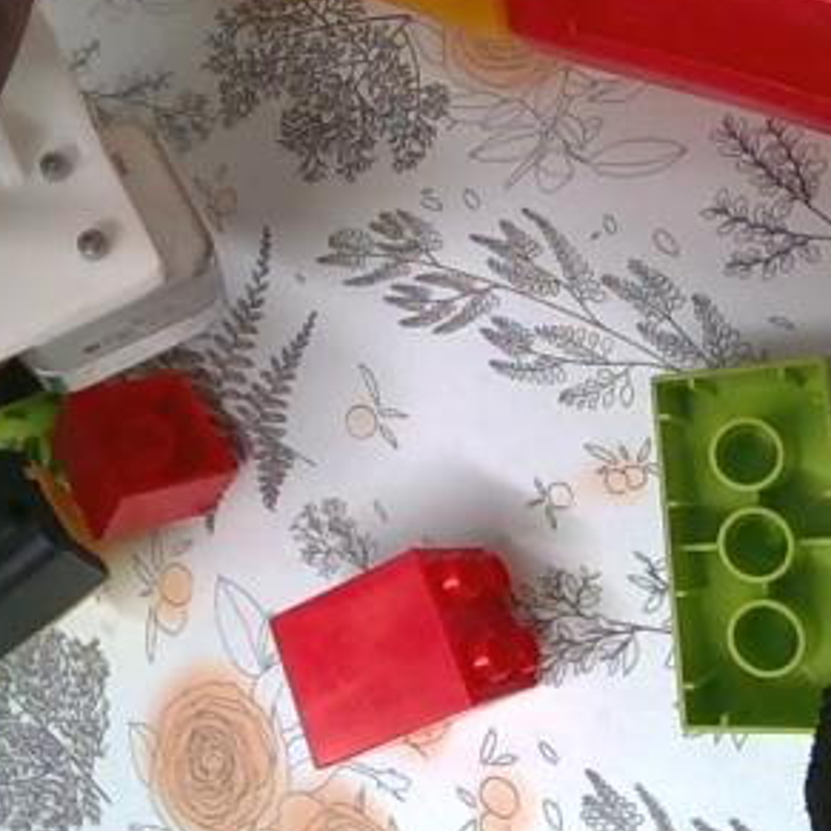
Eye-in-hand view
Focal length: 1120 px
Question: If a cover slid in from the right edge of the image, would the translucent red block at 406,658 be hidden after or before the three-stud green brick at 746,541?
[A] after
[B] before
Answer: A

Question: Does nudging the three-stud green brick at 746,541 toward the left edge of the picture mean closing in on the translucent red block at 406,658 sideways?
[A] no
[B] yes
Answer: B

